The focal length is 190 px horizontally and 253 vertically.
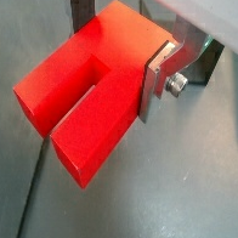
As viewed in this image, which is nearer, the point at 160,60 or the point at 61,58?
the point at 160,60

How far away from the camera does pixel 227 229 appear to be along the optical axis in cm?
20.8

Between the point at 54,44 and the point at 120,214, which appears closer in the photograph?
the point at 120,214

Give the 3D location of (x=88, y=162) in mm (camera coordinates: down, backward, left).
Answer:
(18, -105, 17)

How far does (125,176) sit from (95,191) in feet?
0.123

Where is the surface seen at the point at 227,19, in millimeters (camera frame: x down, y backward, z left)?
(-23, -61, -34)

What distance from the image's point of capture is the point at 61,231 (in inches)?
7.54

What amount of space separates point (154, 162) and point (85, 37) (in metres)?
0.144

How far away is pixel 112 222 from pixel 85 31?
144mm

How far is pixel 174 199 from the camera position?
217 mm

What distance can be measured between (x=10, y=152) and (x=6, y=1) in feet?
0.508

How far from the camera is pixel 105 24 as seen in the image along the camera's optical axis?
15.2cm

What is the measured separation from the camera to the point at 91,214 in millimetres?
202

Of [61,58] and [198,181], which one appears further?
[198,181]

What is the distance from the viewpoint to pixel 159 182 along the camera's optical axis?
0.736ft

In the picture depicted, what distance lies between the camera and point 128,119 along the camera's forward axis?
0.425 ft

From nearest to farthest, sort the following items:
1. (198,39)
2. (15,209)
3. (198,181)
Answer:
(198,39)
(15,209)
(198,181)

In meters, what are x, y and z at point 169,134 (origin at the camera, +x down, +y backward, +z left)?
(0.015, -0.256, -0.066)

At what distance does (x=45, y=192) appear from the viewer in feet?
0.680

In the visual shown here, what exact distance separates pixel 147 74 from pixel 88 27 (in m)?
0.067

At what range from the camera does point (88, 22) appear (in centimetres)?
15.6

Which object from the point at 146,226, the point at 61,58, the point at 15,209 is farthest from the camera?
the point at 146,226

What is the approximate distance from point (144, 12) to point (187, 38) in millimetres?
258
